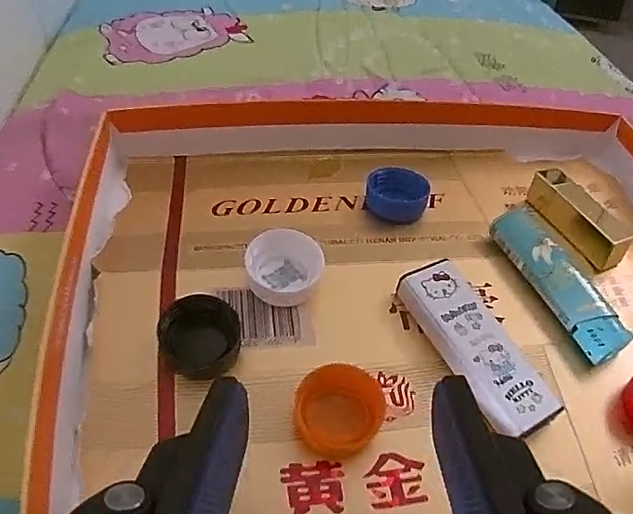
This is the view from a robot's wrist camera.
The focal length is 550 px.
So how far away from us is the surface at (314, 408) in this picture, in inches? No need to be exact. Relative to the camera, the surface at (314, 408) sits at a depth of 7 in.
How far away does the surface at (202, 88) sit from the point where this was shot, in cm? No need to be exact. The depth of the surface at (202, 88) is 34 cm.
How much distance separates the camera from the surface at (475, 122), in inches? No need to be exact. Relative to the camera, the surface at (475, 122) sits at a depth of 11 in.
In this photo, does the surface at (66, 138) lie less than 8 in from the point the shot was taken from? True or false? False.
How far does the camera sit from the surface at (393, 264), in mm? The camera is separated from the surface at (393, 264) by 232 mm.
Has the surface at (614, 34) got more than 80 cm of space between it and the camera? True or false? True.
